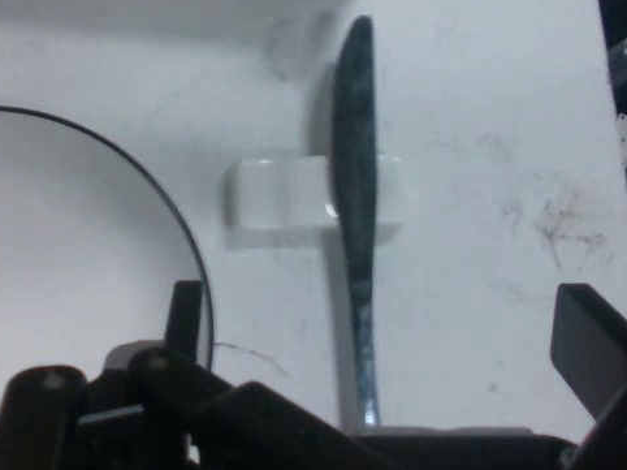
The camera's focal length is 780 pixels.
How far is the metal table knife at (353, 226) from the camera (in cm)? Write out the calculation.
Real span: about 13.9 cm
Endpoints: (352, 25), (355, 366)
Apparent span = sqrt((355 - 352)^2 + (366 - 25)^2) = 341 px
Distance from the camera = focal length * real span / apparent span = 780 * 13.9 / 341 = 31.8 cm
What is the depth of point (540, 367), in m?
0.327
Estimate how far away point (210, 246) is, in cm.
33.0
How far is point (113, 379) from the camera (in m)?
0.129
